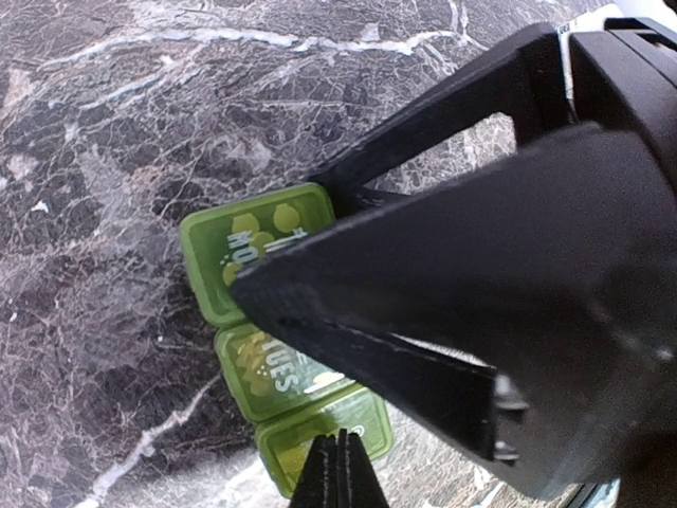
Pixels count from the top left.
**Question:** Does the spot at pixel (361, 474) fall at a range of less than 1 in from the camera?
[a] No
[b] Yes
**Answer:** [a]

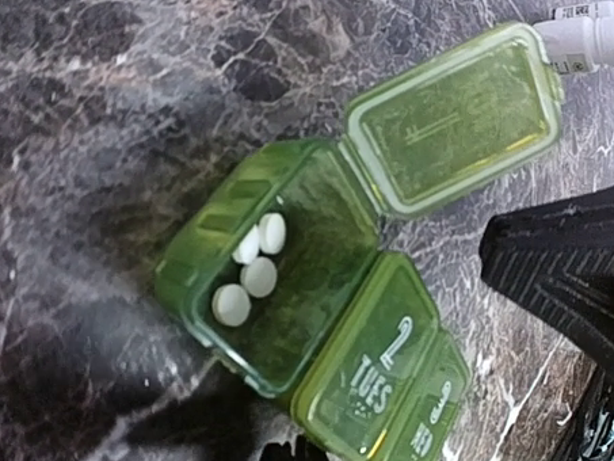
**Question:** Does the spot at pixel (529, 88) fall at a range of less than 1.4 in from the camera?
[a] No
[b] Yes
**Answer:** [a]

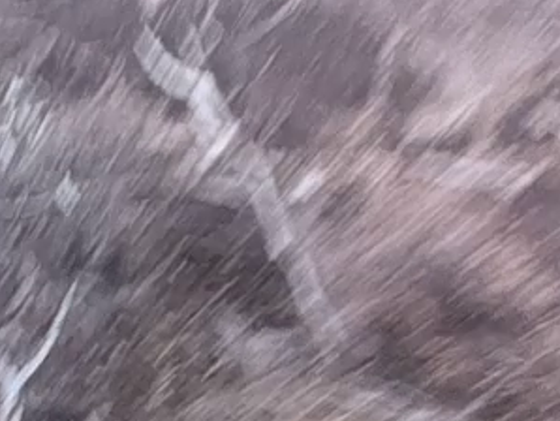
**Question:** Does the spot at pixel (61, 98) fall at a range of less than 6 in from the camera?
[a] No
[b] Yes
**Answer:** [a]

